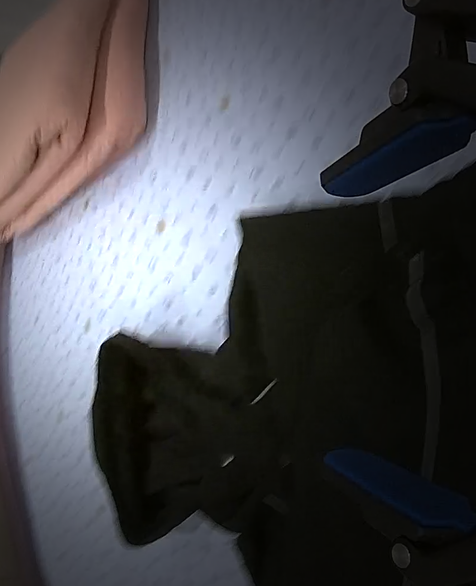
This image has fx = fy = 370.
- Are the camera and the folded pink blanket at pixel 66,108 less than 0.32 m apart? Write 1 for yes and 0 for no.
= 0
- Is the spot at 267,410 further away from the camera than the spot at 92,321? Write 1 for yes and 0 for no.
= 0
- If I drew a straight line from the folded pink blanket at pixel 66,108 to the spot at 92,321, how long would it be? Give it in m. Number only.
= 0.374
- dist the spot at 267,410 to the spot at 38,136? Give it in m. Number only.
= 0.555
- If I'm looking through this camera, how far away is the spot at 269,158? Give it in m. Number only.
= 0.442
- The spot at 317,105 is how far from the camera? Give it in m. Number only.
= 0.411
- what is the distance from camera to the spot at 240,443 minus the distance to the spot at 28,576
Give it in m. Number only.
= -0.289
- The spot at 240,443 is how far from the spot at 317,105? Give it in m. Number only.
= 0.415
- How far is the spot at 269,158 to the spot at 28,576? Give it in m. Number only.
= 1.166
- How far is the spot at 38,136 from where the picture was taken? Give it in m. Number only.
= 0.516
